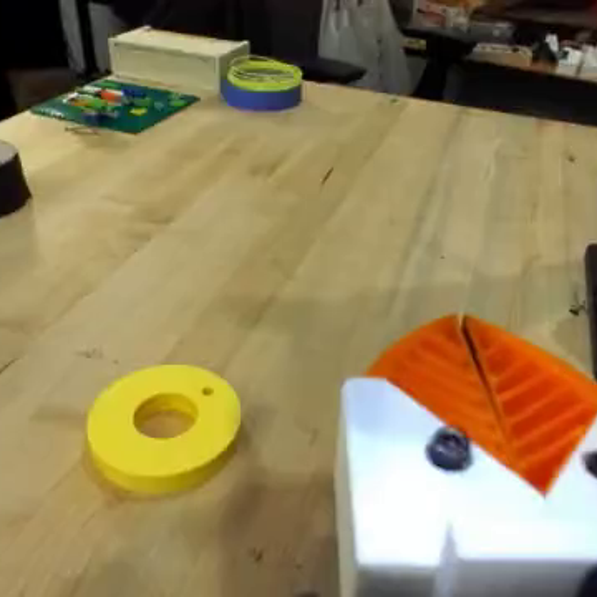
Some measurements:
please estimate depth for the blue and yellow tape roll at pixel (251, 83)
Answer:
85.1 cm
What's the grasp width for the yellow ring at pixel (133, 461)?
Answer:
8.5 cm
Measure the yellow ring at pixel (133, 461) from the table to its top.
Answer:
1.6 cm
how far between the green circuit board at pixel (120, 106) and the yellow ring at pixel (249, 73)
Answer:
19.3 cm
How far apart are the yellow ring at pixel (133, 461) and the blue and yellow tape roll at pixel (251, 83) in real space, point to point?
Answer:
65.5 cm
